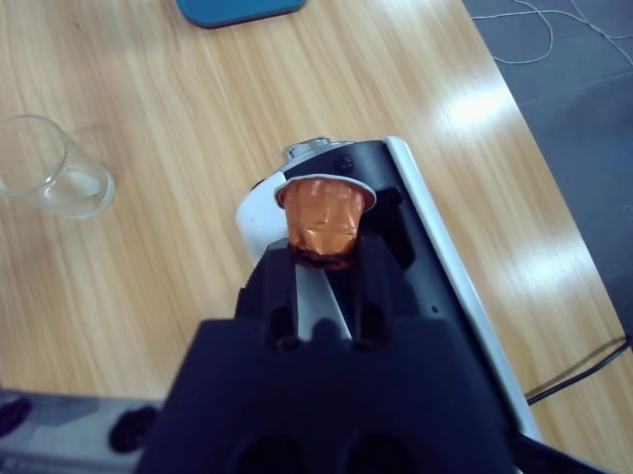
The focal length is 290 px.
What's the camera depth reading for the orange coffee capsule near (x=325, y=218)? 103 millimeters
What's the camera depth reading for the white coffee machine near (x=435, y=268)? 124 millimeters
What's the camera depth reading for the spot at pixel (x=5, y=167)? 291 millimeters
What's the camera depth reading for the spot at pixel (x=108, y=80)? 329 millimeters
What's the camera depth reading for the spot at pixel (x=257, y=15)? 366 millimeters
What's the camera depth reading for the spot at pixel (x=474, y=166)? 386 millimeters
In the actual world, the spot at pixel (x=108, y=80) is how far from the white coffee machine near (x=435, y=268)? 412 millimeters
